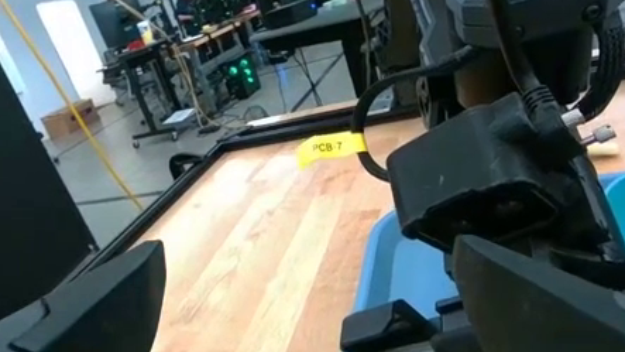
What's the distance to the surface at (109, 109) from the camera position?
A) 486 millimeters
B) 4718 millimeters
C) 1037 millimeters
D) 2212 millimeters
B) 4718 millimeters
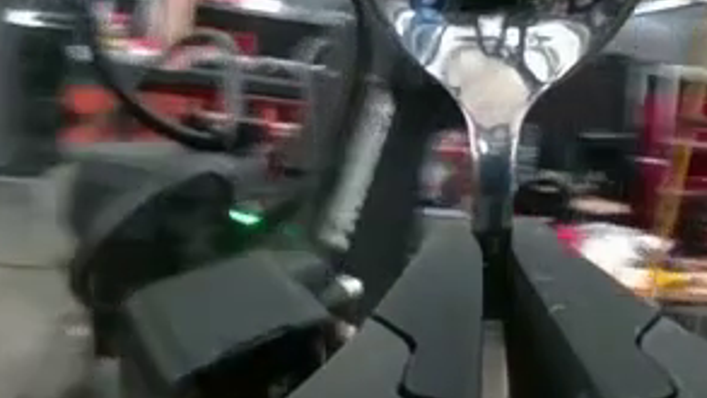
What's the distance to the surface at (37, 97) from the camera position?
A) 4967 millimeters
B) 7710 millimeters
A) 4967 millimeters
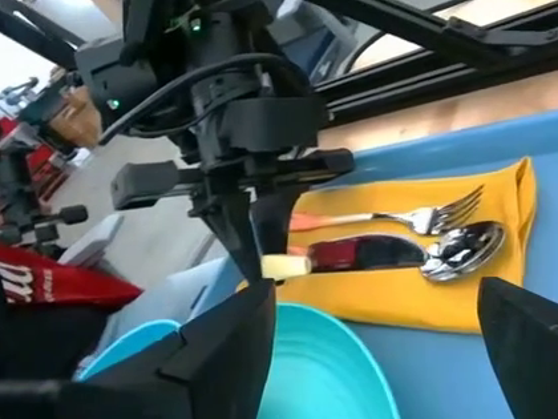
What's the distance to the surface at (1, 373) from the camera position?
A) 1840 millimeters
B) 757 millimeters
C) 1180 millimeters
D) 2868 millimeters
B) 757 millimeters
